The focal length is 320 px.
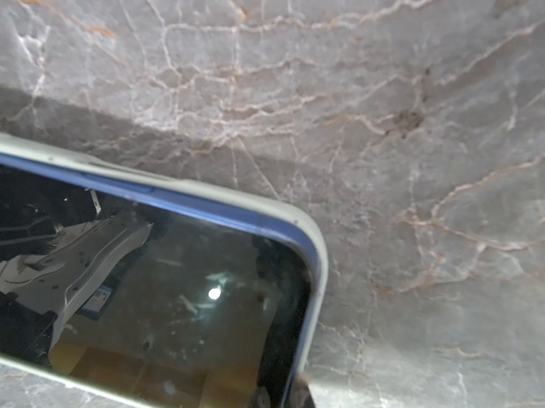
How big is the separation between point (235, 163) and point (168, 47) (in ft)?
0.101

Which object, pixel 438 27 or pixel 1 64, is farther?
pixel 1 64

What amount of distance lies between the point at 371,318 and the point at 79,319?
0.293 feet

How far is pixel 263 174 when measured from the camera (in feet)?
0.284

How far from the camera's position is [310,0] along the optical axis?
7.4 cm

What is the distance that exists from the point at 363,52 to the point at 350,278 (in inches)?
2.12

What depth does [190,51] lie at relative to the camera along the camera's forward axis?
0.081 metres

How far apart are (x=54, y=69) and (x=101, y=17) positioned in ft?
0.063

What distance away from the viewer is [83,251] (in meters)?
0.096

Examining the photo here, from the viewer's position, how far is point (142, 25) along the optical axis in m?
0.082

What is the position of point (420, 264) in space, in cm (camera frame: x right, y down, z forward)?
(4.0, 1.5, 8.5)

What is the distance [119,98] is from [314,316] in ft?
0.253

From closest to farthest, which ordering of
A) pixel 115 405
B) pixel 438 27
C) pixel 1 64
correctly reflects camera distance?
pixel 438 27
pixel 1 64
pixel 115 405

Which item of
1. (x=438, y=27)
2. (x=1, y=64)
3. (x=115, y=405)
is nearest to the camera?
(x=438, y=27)

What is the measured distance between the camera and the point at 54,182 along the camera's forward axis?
0.091 metres

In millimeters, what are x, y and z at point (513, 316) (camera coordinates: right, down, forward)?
(65, 29, 85)

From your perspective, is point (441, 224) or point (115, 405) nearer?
point (441, 224)

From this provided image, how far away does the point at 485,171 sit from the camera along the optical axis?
7.7cm

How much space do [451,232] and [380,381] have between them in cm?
4.9

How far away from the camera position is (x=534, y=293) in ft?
0.269

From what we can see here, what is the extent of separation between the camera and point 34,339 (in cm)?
10.6

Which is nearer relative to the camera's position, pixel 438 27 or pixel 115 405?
pixel 438 27

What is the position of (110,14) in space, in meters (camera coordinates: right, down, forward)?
(-0.040, -0.043, 0.083)
